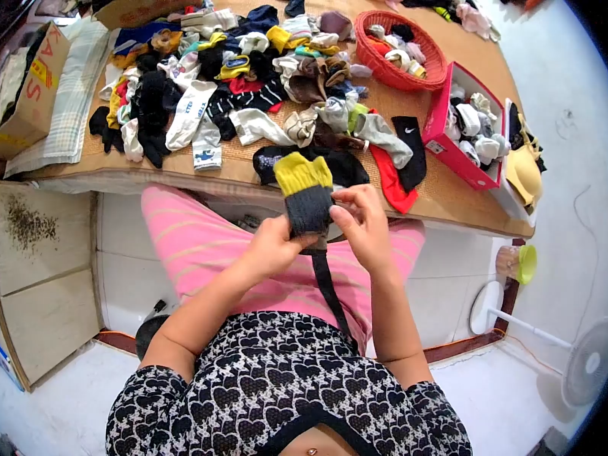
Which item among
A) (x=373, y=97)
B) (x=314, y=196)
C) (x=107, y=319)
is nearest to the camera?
(x=314, y=196)

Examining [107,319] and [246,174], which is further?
[107,319]

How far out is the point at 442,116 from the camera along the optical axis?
0.460 metres

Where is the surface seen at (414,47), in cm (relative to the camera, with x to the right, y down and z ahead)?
(34.8, -53.0, 48.5)

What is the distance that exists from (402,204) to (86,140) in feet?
2.815

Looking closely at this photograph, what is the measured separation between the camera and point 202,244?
0.450 meters

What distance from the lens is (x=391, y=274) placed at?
302mm

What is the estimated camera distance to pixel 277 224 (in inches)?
12.38

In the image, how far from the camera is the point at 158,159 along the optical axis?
43.6 centimetres

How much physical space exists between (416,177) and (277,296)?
42.2 centimetres

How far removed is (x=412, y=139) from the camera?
529 millimetres

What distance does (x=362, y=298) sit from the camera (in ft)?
1.511

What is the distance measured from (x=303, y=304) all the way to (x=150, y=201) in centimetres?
40.8

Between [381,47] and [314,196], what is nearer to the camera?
[314,196]

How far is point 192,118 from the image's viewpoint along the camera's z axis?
0.429 m

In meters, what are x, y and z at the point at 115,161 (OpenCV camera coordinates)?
(-0.451, -0.163, 0.415)

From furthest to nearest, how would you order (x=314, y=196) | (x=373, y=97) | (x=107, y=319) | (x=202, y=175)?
(x=107, y=319) → (x=373, y=97) → (x=202, y=175) → (x=314, y=196)

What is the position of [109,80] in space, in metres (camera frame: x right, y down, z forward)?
(-0.538, -0.423, 0.385)

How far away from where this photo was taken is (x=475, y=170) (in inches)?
19.41

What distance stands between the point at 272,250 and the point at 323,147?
297 mm

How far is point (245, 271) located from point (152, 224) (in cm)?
29.8

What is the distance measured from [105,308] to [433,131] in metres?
1.572
